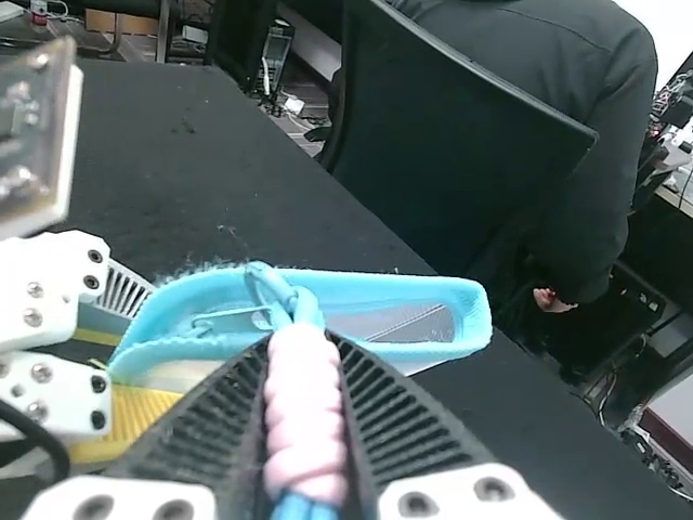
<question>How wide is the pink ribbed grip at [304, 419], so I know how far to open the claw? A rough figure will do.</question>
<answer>15 mm wide.</answer>
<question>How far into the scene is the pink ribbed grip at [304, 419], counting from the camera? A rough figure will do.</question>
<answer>It's 97 mm away.</answer>
